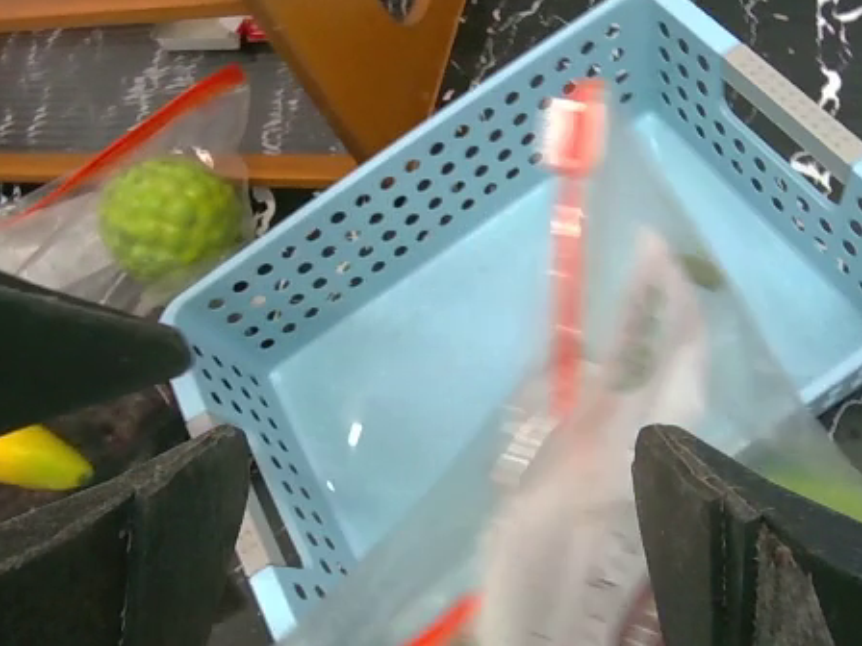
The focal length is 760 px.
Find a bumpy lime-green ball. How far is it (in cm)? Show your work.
Position in the image: (170, 216)
Opposite edges: (103, 239), (234, 190)
Size in pixels = √((234 − 103)² + (239 − 190)²) = 140 px
Physical size ≈ 7.7 cm
Depth = focal length × physical size / size in pixels = 760 × 7.7 / 140 = 41.8 cm
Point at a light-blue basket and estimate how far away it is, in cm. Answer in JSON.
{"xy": [358, 337], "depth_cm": 42.7}
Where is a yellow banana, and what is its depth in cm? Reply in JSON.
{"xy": [29, 456], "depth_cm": 37.1}
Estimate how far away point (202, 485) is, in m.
0.126
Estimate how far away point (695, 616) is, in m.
0.111
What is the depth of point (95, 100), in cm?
58.1
